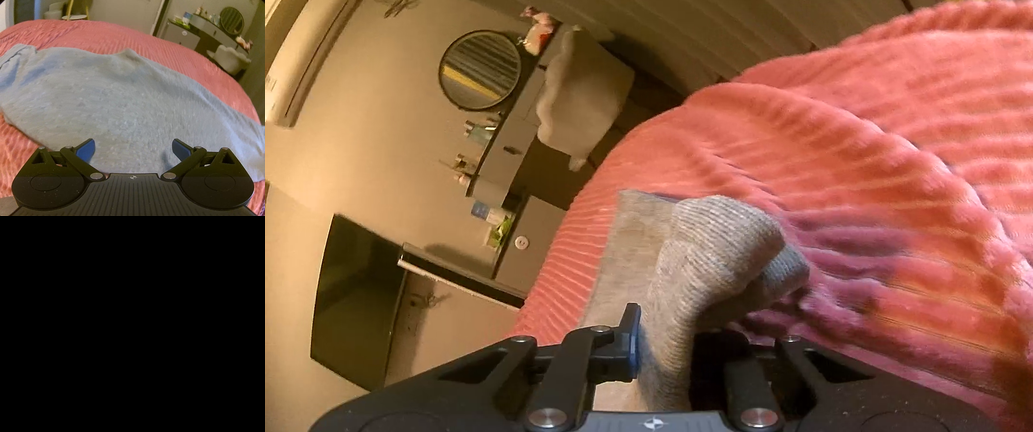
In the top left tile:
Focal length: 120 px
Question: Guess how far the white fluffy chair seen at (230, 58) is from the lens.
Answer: 0.882 metres.

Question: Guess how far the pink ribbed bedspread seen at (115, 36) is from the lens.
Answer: 0.377 metres.

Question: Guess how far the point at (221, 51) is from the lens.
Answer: 0.925 metres.

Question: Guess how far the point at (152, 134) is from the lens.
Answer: 0.180 metres.

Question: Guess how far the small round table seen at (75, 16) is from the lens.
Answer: 1.228 metres.

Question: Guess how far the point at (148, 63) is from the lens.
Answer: 0.256 metres.

